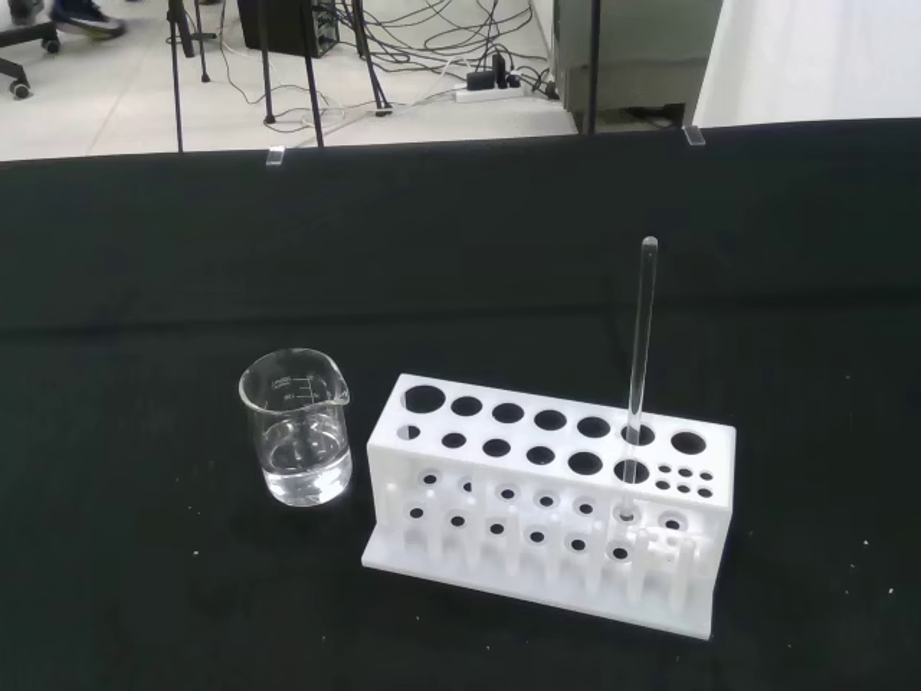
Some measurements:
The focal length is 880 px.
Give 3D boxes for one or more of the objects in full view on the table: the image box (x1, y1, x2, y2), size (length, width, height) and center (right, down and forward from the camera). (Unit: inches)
- white test tube rack: [363, 374, 735, 639]; [8.8, 3.8, 3.6]; [2.2, 4.0, 22.8] in
- glass beaker: [239, 348, 353, 507]; [2.7, 2.6, 3.9]; [-4.5, 2.4, 24.7] in

